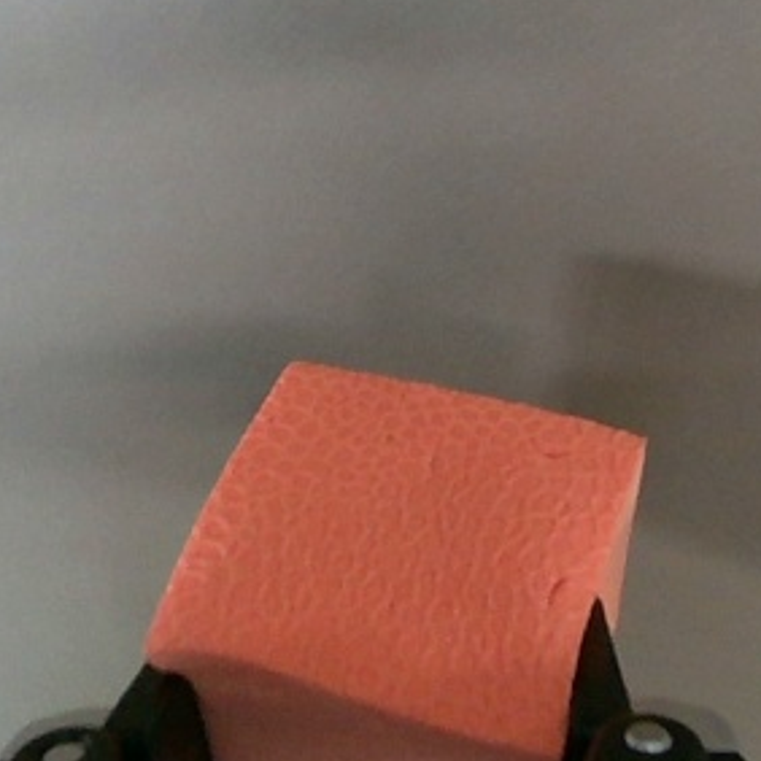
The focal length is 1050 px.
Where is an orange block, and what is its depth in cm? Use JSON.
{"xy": [403, 549], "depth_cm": 13.7}
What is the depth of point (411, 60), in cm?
21.9
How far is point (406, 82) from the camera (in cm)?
22.2
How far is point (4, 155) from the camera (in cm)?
26.6
